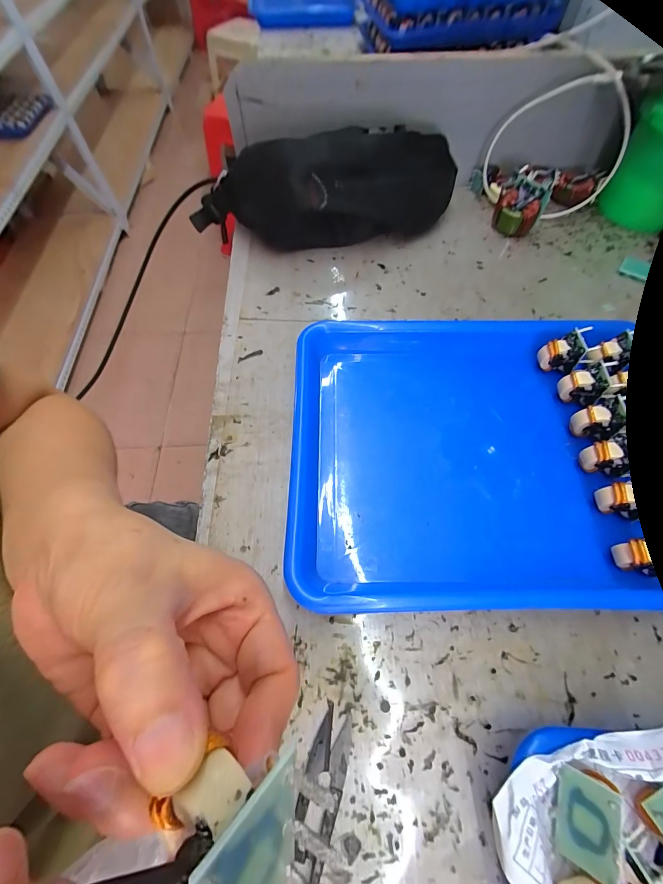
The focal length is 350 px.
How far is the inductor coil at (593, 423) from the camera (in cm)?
29.1
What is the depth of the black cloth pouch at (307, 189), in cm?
41.9
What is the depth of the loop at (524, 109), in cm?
42.0
